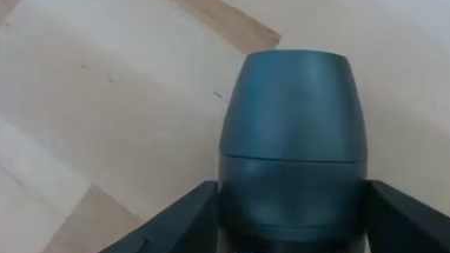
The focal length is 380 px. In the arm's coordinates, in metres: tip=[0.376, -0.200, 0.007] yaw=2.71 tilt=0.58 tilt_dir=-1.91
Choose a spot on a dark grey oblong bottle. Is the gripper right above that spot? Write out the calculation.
Dark grey oblong bottle: at (292, 166)
Spot straight below the gripper: (298, 194)
Gap right in the picture ≈ -0.002 m
Gap up in the picture ≈ 0.006 m
Picture right, in the arm's axes = (cos(yaw), sin(yaw)) = (cos(2.71), sin(2.71)) = (-0.908, 0.418)
Picture up, in the arm's axes = (-sin(yaw), cos(yaw)) = (-0.418, -0.908)
Move = gap right · picture right + gap up · picture up = -0.002 · (-0.908, 0.418) + 0.006 · (-0.418, -0.908) = (-0.001, -0.006) m
New position = tip + move = (0.376, -0.200) + (-0.001, -0.006) = (0.375, -0.206) m
Distance to move = √((-0.001)² + (-0.006)²) = 0.006 m
Lined up (within 0.02 m)? 0.006 < 0.02, so yes
